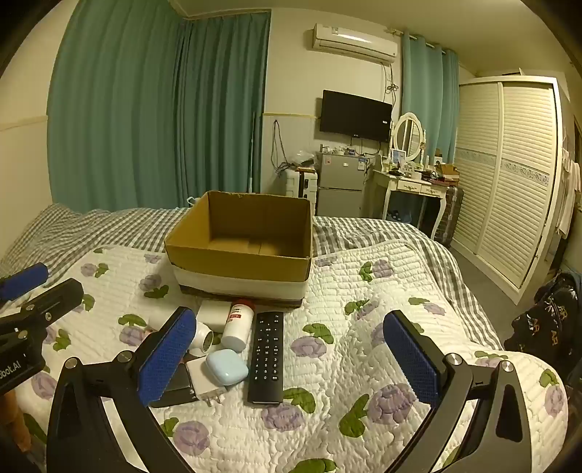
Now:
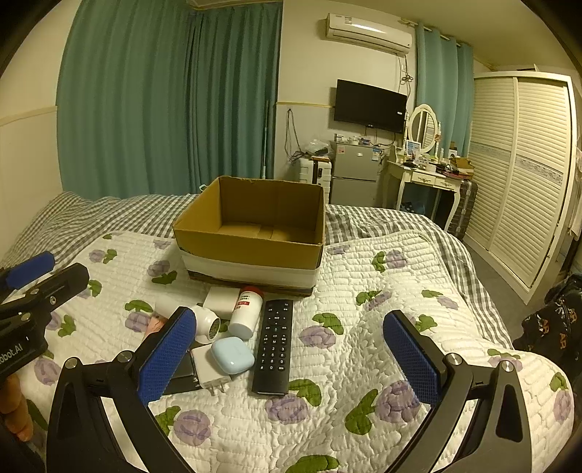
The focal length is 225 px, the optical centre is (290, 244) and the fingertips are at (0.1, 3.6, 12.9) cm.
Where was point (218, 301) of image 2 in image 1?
[210, 314]
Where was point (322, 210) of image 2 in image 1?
[310, 223]
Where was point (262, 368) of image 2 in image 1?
[256, 378]
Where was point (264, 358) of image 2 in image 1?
[258, 369]
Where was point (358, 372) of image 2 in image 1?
[350, 379]
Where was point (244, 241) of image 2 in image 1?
[234, 255]
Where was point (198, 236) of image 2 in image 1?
[189, 251]
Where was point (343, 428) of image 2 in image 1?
[338, 432]
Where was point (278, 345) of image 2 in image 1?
[270, 356]
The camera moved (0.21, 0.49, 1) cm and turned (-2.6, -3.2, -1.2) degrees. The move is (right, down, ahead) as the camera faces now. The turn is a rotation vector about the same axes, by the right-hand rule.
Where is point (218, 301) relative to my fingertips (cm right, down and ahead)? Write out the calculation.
Same point in image 1: (210, 314)
Lens distortion: small
Corrected for the turn = (210, 314) rotated by (2.6, 3.2, 1.2) degrees = (224, 300)
Shift in x = 224 − 218 = 6 px, too small to triangulate
Depth ≈ 31.5 cm
Right of the camera ≈ -10.8 cm
Down from the camera ≈ 8.5 cm
Offset = (right, down, depth) − fingertips = (-10.8, 8.5, 31.5) − (0.1, 3.6, 12.9) = (-10.9, 4.9, 18.6) cm
Is that point where the fingertips would close? no
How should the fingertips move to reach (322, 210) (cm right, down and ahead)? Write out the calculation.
Same point in image 1: (310, 223)
Lens distortion: small
Corrected for the turn = (310, 223) rotated by (2.6, 3.2, 1.2) degrees = (323, 213)
Shift in y = 213 − 210 = 3 px, too small to triangulate
Depth ≈ 37.0 cm
Right of the camera = (x − centre x) × depth ÷ focal length = (322 − 290) × 37.0 ÷ 225 = 5.3 cm
Down from the camera = (y − centre y) × depth ÷ focal length = (210 − 244) × 37.0 ÷ 225 = -5.6 cm
Offset = (right, down, depth) − fingertips = (5.3, -5.6, 37.0) − (0.1, 3.6, 12.9) = (5.2, -9.2, 24.1) cm
Is that point where the fingertips would close? no
